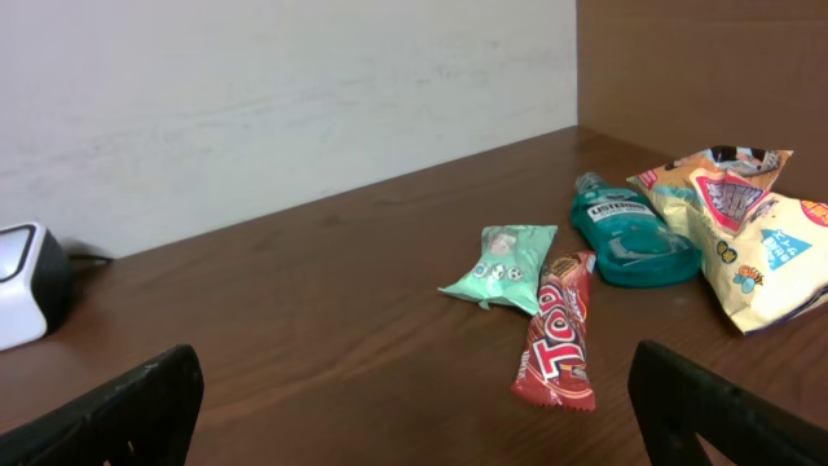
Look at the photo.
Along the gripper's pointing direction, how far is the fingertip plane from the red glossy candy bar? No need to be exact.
roughly 17 cm
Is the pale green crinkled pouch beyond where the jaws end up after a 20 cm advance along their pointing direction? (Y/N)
Y
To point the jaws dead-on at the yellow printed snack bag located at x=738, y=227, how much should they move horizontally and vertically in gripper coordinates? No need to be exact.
right 24 cm, down 6 cm
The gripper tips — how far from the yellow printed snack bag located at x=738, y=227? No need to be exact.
roughly 33 cm
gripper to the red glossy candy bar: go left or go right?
right
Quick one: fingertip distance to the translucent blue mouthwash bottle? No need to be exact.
roughly 33 cm
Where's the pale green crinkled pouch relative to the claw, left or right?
right
